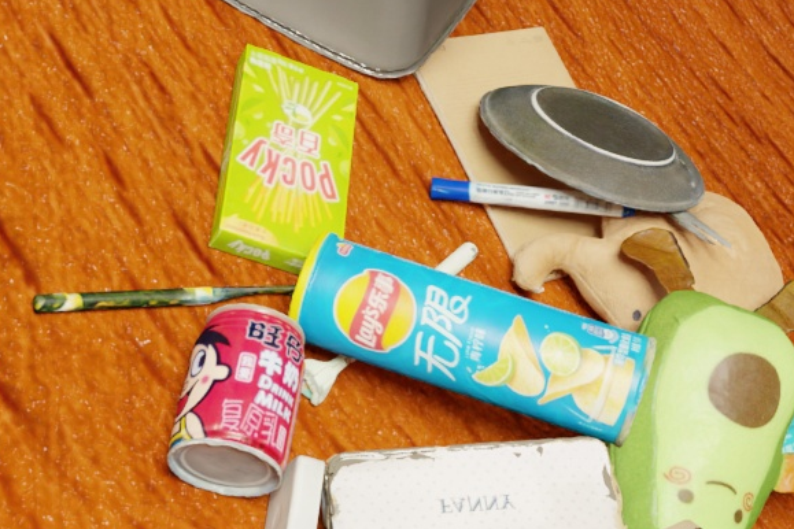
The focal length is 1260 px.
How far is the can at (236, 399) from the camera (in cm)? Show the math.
Edge pixels: (263, 307), (216, 493)
Physical size parallel to the image plane ≈ 10.9 cm
Apparent size = √((263 − 216)² + (493 − 307)²) = 192 px
Distance = focal length × physical size ÷ apparent size = 1260 × 10.9 ÷ 192 = 71.5 cm
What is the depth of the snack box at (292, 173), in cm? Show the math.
Edge pixels: (304, 63), (272, 266)
Physical size parallel to the image plane ≈ 13.7 cm
Apparent size = √((304 − 272)² + (266 − 63)²) = 206 px
Distance = focal length × physical size ÷ apparent size = 1260 × 13.7 ÷ 206 = 83.8 cm
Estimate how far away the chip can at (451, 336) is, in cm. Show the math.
Edge pixels: (297, 281), (641, 394)
Physical size parallel to the image plane ≈ 21.7 cm
Apparent size = √((641 − 297)² + (394 − 281)²) = 362 px
Distance = focal length × physical size ÷ apparent size = 1260 × 21.7 ÷ 362 = 75.5 cm
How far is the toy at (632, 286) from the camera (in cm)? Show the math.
Edge pixels: (519, 287), (757, 224)
Physical size parallel to the image plane ≈ 18.0 cm
Apparent size = √((757 − 519)² + (287 − 224)²) = 246 px
Distance = focal length × physical size ÷ apparent size = 1260 × 18.0 ÷ 246 = 92.2 cm
